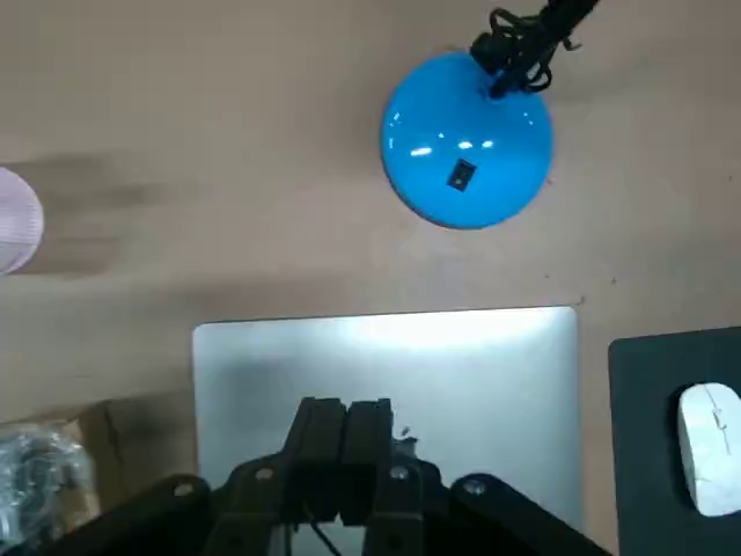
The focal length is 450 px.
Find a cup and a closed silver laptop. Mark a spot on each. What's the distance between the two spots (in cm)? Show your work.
Cup: at (13, 221), depth: about 29.6 cm
Closed silver laptop: at (475, 371), depth: about 36.0 cm
Difference across the image: about 34.1 cm
Depth difference = 36.0 - 29.6 = 6.4 cm
Total distance = sqrt(difference across the image^2 + depth difference^2) = sqrt(34.1^2 + 6.4^2) = 34.7 cm
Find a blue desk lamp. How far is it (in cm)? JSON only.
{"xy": [466, 139], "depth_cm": 35.5}
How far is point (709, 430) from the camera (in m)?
0.368
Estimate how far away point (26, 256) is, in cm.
32.0
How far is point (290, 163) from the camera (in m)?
0.346
